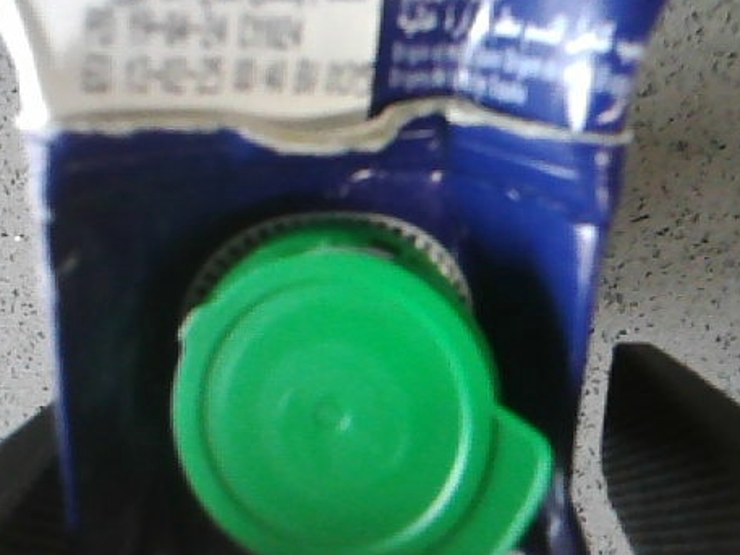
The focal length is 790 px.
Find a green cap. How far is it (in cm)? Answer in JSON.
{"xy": [353, 440], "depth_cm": 7.6}
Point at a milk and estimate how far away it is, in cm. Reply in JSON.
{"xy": [321, 222], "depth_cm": 8.3}
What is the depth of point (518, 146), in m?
0.079
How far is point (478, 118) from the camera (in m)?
0.080
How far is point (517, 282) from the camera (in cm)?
8.4
